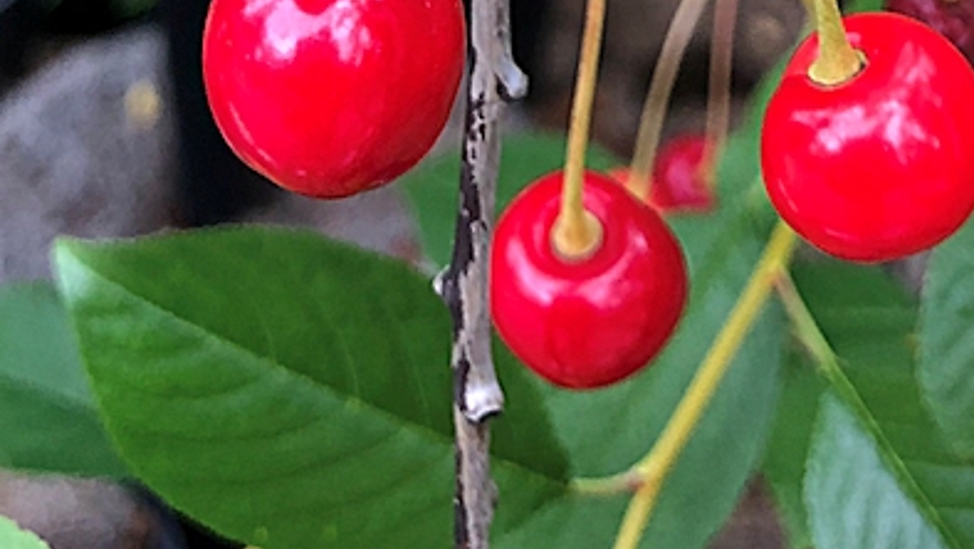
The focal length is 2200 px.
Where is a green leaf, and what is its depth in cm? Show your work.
Position in the image: (290, 391)
Opposite edges: (63, 278), (537, 505)
Size in the image = √((537 − 63)² + (505 − 278)²) = 526 px
Actual size ≈ 3.9 cm
Distance = focal length × actual size ÷ size in the image = 2200 × 3.9 ÷ 526 = 16.3 cm
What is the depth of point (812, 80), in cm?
13.5
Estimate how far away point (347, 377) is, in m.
0.167
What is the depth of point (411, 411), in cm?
16.9
